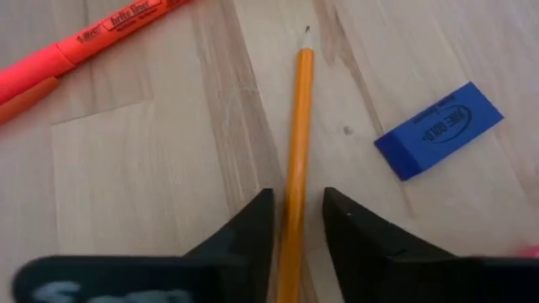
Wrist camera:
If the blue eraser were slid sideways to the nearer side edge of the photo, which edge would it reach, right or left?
right
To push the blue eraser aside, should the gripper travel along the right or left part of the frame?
right
